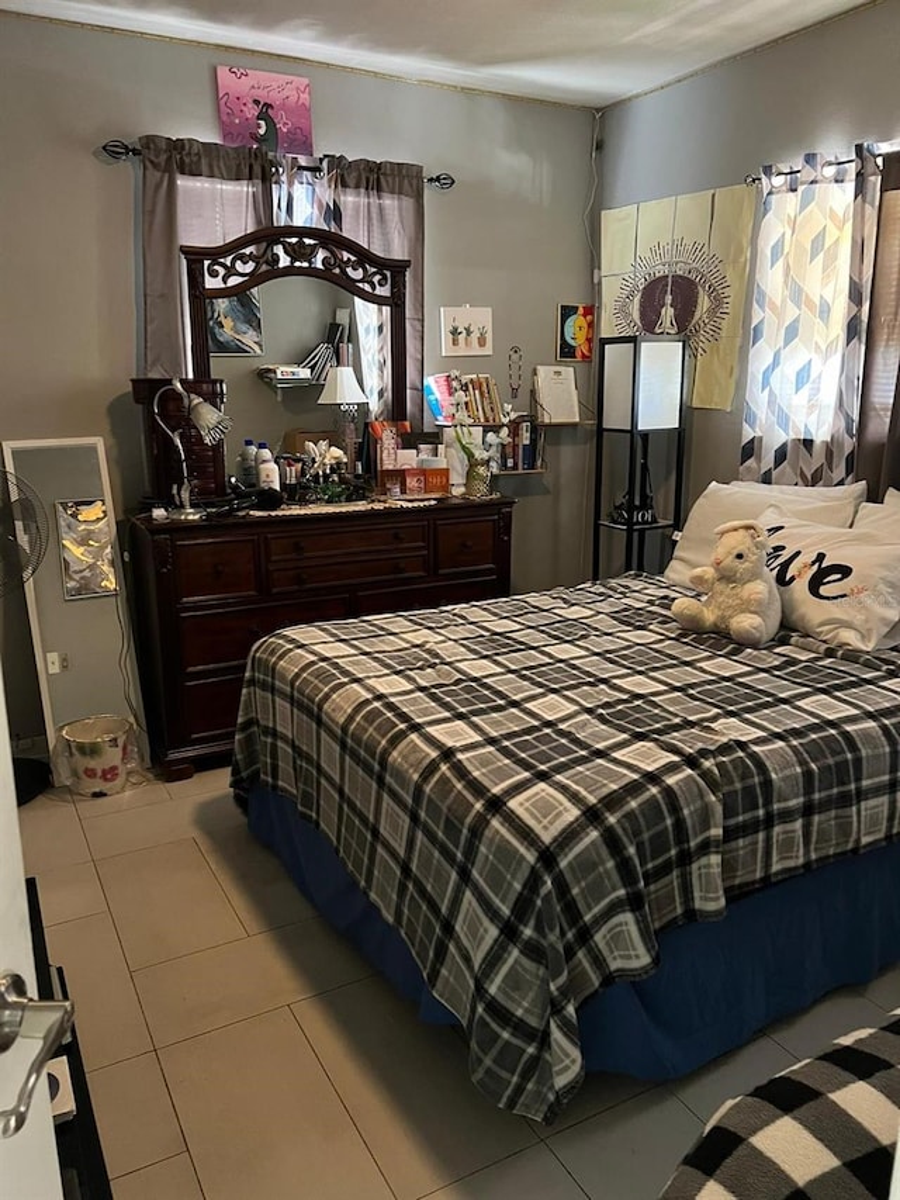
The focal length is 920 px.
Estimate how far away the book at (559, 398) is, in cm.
433.2
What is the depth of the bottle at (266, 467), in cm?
354.3
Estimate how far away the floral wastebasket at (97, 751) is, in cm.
320.9
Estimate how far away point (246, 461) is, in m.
3.662
